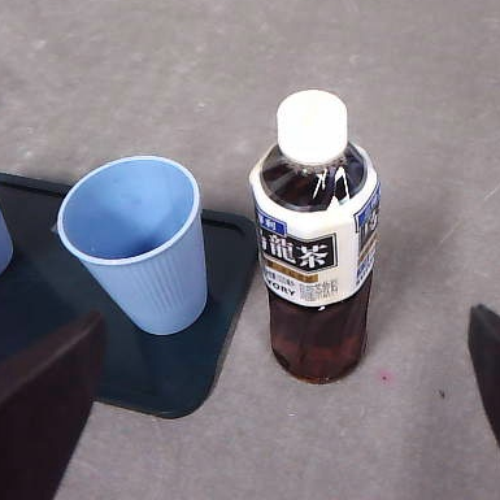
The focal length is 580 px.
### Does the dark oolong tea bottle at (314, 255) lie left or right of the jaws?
right

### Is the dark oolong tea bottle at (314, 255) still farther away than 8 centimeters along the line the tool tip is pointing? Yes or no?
yes

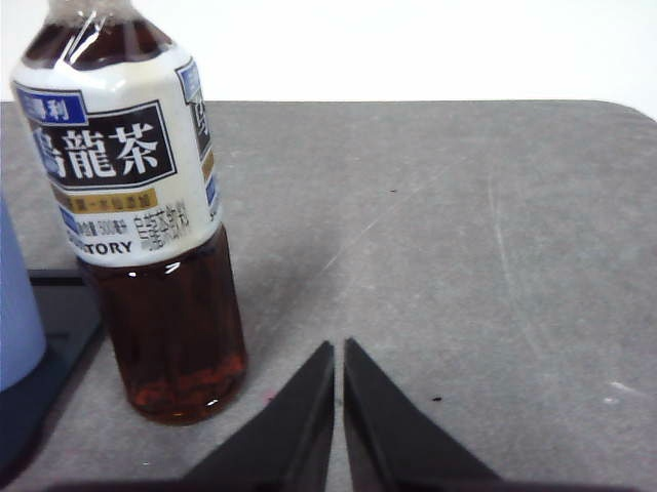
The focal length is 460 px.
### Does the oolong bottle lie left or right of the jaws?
left

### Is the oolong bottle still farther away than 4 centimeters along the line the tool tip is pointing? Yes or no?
yes

